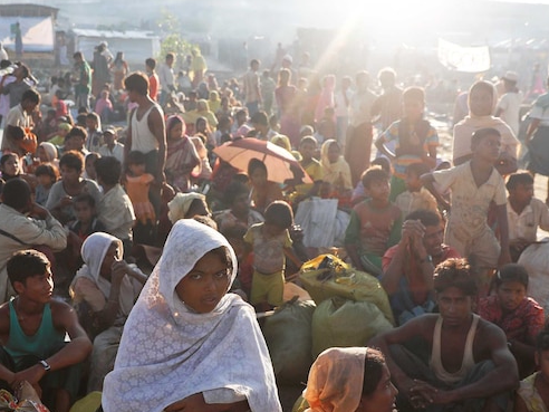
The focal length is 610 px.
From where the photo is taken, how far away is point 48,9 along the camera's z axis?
29763 mm

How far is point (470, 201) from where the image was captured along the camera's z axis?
5.09 metres

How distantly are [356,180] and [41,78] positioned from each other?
67.7ft

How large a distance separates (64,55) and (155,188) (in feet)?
80.5

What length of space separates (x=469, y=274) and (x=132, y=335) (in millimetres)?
2006

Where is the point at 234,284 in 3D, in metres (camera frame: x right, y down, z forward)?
(-0.31, 0.61, 4.79)

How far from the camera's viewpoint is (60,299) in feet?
11.8

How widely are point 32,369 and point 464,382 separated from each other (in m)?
2.40

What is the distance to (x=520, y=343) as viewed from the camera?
4.02 m

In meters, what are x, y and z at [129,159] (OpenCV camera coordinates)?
(-1.50, -0.49, 6.26)

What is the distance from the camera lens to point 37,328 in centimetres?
345

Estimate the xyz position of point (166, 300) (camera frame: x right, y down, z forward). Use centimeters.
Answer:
(-45, 40, 251)

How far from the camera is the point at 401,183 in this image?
6.73 meters

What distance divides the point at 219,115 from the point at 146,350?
34.3ft

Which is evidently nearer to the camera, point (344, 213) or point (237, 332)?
point (237, 332)

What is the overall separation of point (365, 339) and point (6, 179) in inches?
172

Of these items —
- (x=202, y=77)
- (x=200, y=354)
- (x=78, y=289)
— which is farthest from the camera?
(x=202, y=77)

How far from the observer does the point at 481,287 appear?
509 centimetres

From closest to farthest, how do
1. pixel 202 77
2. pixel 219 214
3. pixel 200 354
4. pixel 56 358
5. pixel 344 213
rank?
pixel 200 354 < pixel 56 358 < pixel 219 214 < pixel 344 213 < pixel 202 77

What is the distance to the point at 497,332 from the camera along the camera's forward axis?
361 cm

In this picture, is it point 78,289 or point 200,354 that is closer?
point 200,354

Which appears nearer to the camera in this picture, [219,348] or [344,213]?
[219,348]

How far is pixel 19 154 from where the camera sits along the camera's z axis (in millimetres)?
7574
